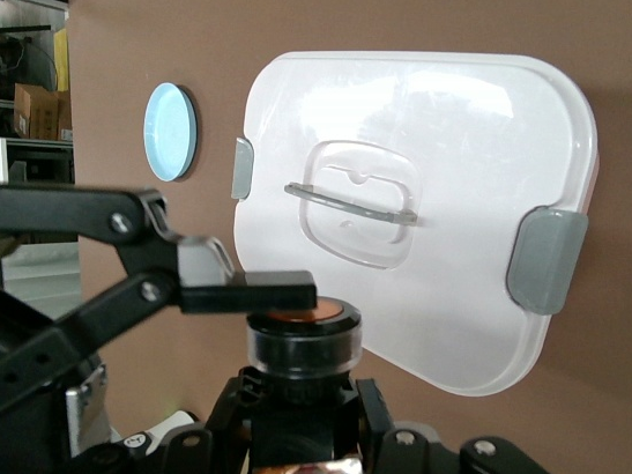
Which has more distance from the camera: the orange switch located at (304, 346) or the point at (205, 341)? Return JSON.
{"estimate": "point at (205, 341)"}
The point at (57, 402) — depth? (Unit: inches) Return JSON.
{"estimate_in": 5.4}
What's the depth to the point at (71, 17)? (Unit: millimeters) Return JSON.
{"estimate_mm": 1232}
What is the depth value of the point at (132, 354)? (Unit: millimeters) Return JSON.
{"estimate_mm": 1147}
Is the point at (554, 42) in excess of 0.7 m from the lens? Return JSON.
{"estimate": false}
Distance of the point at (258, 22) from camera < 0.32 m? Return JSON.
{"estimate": false}
